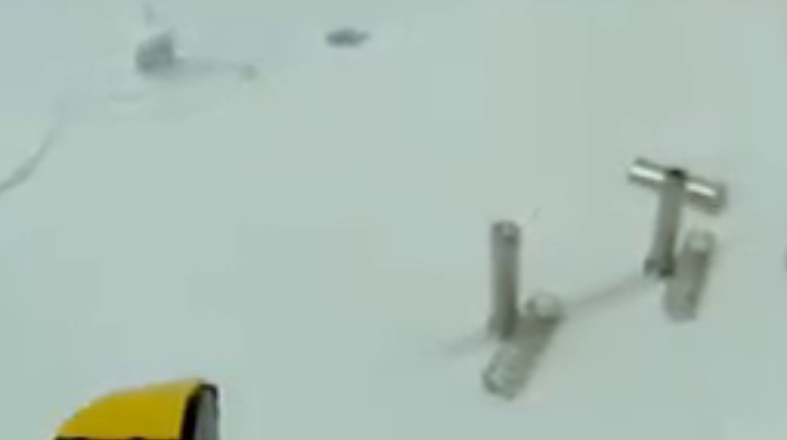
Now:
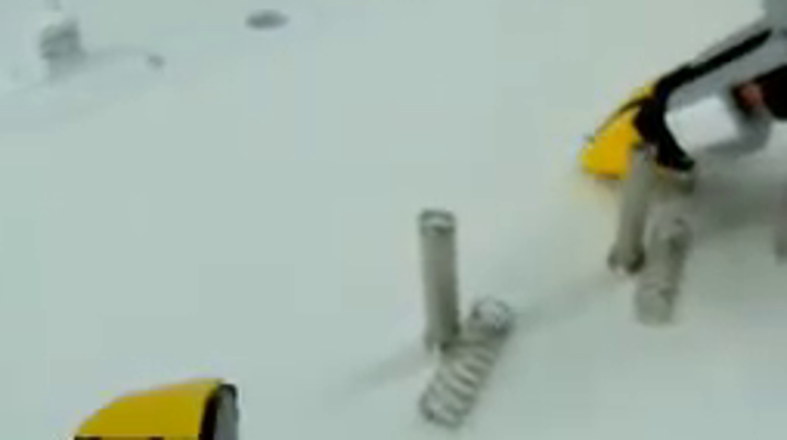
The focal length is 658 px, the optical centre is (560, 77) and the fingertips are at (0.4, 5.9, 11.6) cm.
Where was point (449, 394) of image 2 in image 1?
[508, 374]
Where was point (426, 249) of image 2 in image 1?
[495, 254]
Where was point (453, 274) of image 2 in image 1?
[516, 273]
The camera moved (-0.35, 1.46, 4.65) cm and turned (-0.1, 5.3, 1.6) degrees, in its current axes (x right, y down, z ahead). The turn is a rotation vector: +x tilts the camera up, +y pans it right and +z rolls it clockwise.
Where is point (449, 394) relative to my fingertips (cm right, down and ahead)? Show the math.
Match in image 1: (508, 374)
Lens distortion: too large to triangulate
Depth ~ 19.8 cm
Right of the camera ~ -3.7 cm
Down from the camera ~ 10.5 cm
From the fingertips = (right, down, depth) - fingertips = (-3.7, 10.5, 19.8) - (0.4, 5.9, 11.6) = (-4.1, 4.6, 8.2) cm
Would the fingertips close on that exact spot? no
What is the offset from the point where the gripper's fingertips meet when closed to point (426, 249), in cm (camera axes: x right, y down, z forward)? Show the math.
Match in image 1: (495, 254)
Lens distortion: too large to triangulate
Depth ~ 19.7 cm
Right of the camera ~ -4.2 cm
Down from the camera ~ 5.4 cm
From the fingertips = (right, down, depth) - fingertips = (-4.2, 5.4, 19.7) - (0.4, 5.9, 11.6) = (-4.6, -0.5, 8.1) cm
Would the fingertips close on that exact spot? no
